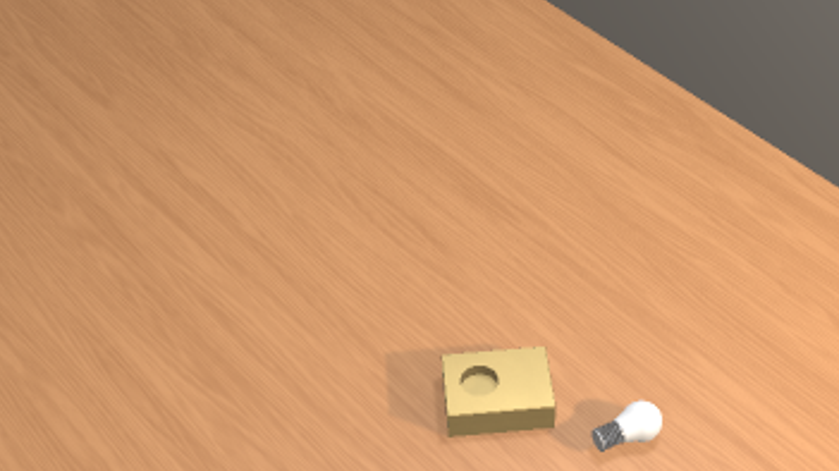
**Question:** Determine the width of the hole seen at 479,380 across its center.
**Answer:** Approx. 0.022 m

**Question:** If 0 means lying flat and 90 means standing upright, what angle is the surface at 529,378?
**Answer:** Approx. 0°

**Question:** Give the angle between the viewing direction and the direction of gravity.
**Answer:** Approx. 44°

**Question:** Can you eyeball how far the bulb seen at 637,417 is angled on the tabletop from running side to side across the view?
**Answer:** Approx. 25°

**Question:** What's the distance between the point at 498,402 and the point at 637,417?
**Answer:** Approx. 0.078 m

